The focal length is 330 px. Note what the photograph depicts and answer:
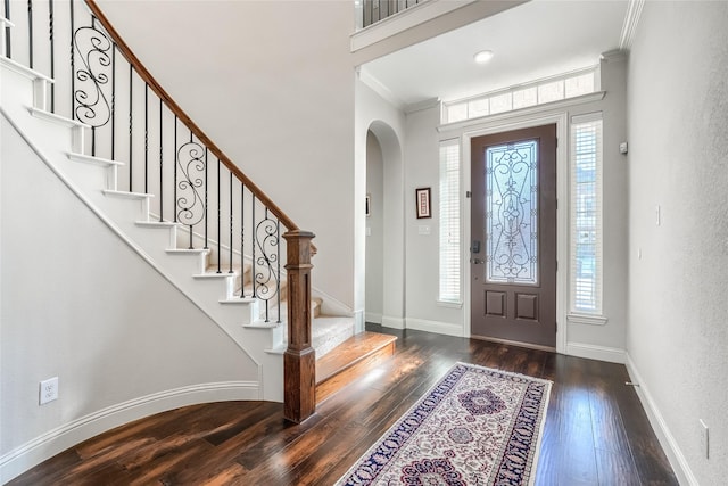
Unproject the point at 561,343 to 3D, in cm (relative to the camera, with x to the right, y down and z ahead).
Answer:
(197, 100, 331)

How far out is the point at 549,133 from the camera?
3355 mm

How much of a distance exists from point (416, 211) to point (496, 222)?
0.94 m

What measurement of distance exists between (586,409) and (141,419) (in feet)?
9.54

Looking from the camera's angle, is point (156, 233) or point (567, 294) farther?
point (567, 294)

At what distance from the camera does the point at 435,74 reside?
135 inches

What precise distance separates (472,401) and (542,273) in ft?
5.62

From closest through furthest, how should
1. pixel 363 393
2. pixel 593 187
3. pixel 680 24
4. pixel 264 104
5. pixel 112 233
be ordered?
pixel 680 24 → pixel 112 233 → pixel 363 393 → pixel 593 187 → pixel 264 104

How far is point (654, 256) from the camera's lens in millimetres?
2070

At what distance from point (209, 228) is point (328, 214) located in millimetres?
1571

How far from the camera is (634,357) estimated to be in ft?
8.71

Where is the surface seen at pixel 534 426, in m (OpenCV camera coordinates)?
(1.03, 1.11, 2.01)

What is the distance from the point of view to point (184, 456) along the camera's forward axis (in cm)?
176

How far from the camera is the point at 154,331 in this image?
2193 mm

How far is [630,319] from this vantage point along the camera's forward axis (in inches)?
111

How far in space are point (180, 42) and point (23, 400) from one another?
13.1 feet

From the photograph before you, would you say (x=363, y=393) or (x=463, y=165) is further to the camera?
(x=463, y=165)

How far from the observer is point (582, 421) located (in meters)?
2.06

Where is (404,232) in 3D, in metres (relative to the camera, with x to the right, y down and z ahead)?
(0.51, -0.13, 4.19)

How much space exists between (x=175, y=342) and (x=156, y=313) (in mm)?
236

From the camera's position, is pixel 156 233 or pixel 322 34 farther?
pixel 322 34

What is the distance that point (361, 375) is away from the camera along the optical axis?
2.75 metres

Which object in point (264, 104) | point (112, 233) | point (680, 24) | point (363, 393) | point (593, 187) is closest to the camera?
point (680, 24)
